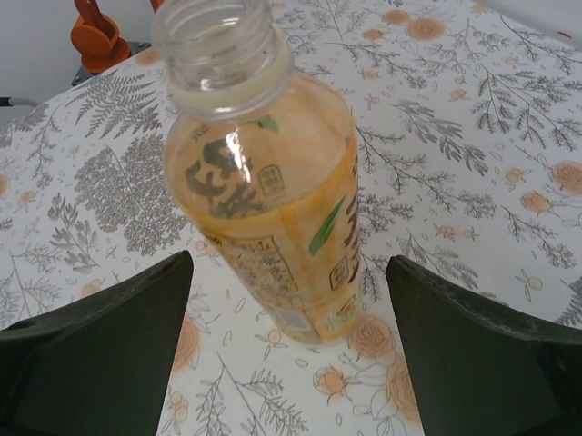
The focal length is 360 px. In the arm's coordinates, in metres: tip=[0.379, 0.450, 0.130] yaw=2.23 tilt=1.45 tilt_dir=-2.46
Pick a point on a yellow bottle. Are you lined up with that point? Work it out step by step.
Yellow bottle: pixel (261, 150)
Where the gripper would land if lowered vertically: (288, 262)
Gap right in the picture: about 0.005 m (measured in the arm's xy plane; from this camera angle, the point appears left of the landing spot)
Gap up in the picture: about -0.002 m
Picture right, in the arm's axes = (cos(yaw), sin(yaw)) = (cos(2.23), sin(2.23)) = (-0.612, 0.790)
Picture up, in the arm's axes = (-sin(yaw), cos(yaw)) = (-0.790, -0.612)
Move = gap right * picture right + gap up * picture up = 0.005 * (-0.612, 0.790) + (-0.002) * (-0.790, -0.612) = (-0.001, 0.005) m
Target = tip + move = (0.379, 0.450) + (-0.001, 0.005) = (0.378, 0.455) m
Distance to move = sqrt((-0.001)^2 + 0.005^2) = 0.005 m
Lined up (within 0.02 m)? 0.005 < 0.02, so yes
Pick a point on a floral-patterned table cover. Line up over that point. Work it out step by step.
Floral-patterned table cover: pixel (464, 97)
Where the gripper would land if lowered vertically: (288, 262)
Gap right in the picture: about 0.145 m
Gap up in the picture: about 0.209 m
Picture right, in the arm's axes = (cos(yaw), sin(yaw)) = (cos(2.23), sin(2.23)) = (-0.612, 0.790)
Picture up, in the arm's axes = (-sin(yaw), cos(yaw)) = (-0.790, -0.612)
Move = gap right * picture right + gap up * picture up = 0.145 * (-0.612, 0.790) + 0.209 * (-0.790, -0.612) = (-0.254, -0.013) m
Target = tip + move = (0.379, 0.450) + (-0.254, -0.013) = (0.125, 0.437) m
Distance to move = sqrt((-0.254)^2 + (-0.013)^2) = 0.254 m
Lined up already (within 0.02 m)? 0.254 >= 0.02, so no
